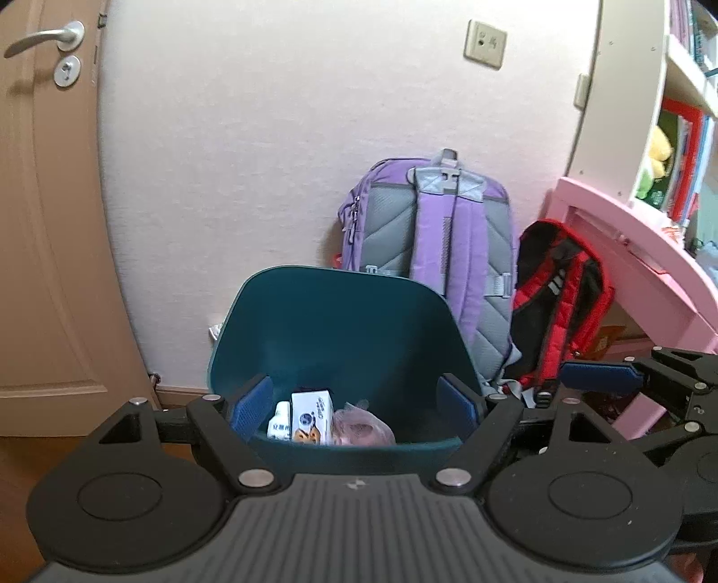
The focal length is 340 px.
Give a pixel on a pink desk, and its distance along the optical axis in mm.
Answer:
(628,251), 469 mm

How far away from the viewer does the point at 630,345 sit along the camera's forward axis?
3.424 ft

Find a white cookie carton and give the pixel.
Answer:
(312, 417)

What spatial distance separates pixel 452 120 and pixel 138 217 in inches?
25.02

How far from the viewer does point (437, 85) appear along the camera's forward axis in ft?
1.67

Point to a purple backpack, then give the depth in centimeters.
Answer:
[431,233], 51.8 centimeters

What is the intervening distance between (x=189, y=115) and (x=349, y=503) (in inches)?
24.38

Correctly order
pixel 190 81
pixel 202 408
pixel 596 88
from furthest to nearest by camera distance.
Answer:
1. pixel 596 88
2. pixel 190 81
3. pixel 202 408

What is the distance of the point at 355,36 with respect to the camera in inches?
17.41

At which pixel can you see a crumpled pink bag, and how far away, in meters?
(364, 428), 0.425 meters

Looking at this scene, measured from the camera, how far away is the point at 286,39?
42.7 centimetres

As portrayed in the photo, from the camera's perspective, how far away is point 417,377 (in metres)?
0.40

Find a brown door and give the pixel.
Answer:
(45, 224)

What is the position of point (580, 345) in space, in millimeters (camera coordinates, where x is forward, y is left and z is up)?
(533, -421, -91)

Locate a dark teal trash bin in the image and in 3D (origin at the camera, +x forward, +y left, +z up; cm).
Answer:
(341, 323), at (41.9, 1.9, -3.2)

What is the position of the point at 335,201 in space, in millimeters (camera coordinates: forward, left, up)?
(618, 41, 181)

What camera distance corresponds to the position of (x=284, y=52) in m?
0.44

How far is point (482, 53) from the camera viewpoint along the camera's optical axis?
0.47 m

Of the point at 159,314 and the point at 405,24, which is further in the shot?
the point at 159,314

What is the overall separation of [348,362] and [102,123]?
61.5cm

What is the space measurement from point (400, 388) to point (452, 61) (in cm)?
56.1

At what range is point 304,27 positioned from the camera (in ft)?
1.37

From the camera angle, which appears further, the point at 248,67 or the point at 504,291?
the point at 504,291
